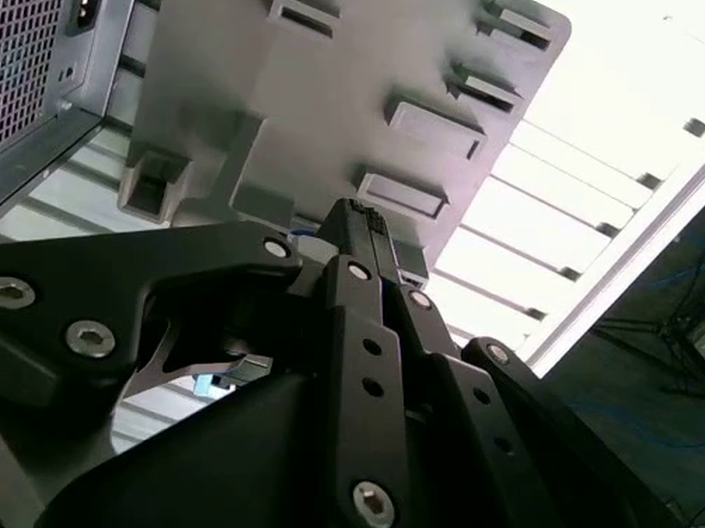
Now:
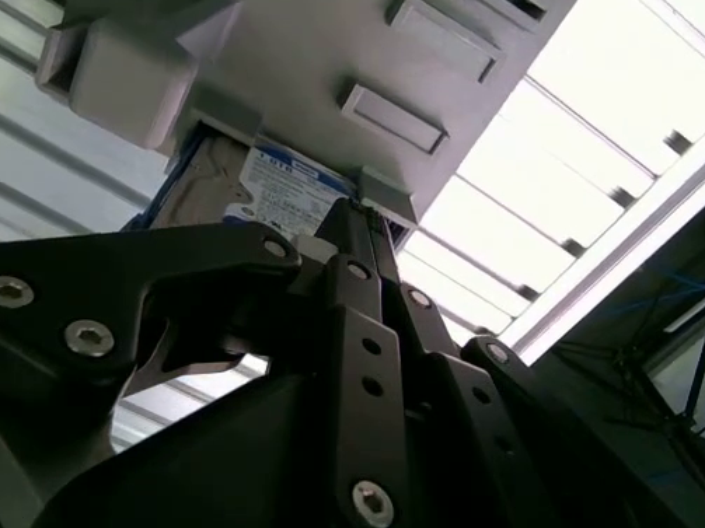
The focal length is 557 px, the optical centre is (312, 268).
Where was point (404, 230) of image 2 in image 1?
[419, 283]
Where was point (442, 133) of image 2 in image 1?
[442, 200]
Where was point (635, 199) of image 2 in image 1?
[619, 230]
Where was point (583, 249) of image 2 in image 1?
[579, 274]
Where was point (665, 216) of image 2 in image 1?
[648, 241]
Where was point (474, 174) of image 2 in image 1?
[475, 225]
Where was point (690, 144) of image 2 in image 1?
[660, 181]
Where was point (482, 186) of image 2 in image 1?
[484, 234]
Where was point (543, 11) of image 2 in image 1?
[512, 105]
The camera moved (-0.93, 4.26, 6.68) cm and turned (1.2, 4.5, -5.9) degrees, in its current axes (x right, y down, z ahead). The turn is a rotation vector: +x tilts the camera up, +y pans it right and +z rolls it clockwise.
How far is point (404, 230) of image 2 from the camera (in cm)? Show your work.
In image 1: (419, 283)
Lens distortion: small
Without the rotation = (419, 283) rotated by (-1.2, -4.5, 5.9) degrees = (372, 303)
Parallax in y = 303 − 230 = 73 px
Pixels from centre = 303 − 268 = 35 px
Depth = (focal length × move down − pixels from centre × move ahead) ÷ parallax = (557 × 4.26 − 35 × 6.68) ÷ 73 = (2372.82 − 233.8) ÷ 73 = 2139.02 ÷ 73 = 29.3 cm
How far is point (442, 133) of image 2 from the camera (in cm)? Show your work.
In image 1: (442, 200)
Lens distortion: small
Without the rotation = (442, 200) rotated by (-1.2, -4.5, 5.9) degrees = (402, 224)
Parallax in y = 224 − 133 = 91 px
Pixels from centre = 224 − 268 = -44 px
Depth = (focal length × move down − pixels from centre × move ahead) ÷ parallax = (557 × 4.26 − (-44) × 6.68) ÷ 91 = (2372.82 − (-293.92)) ÷ 91 = 2666.74 ÷ 91 = 29.3 cm
